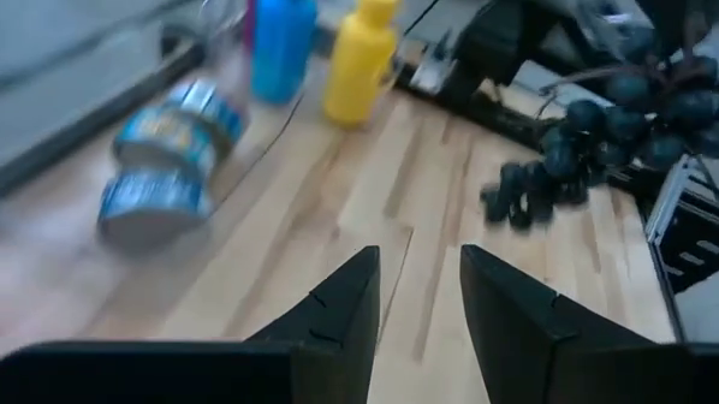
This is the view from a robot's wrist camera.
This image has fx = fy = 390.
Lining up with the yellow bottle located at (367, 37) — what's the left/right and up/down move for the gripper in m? left: 0.04, up: 0.07
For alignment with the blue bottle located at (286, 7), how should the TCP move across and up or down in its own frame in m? left: 0.13, up: 0.10
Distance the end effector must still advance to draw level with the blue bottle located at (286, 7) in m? 0.40
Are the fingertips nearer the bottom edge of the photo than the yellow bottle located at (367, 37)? yes
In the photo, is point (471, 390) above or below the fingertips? below
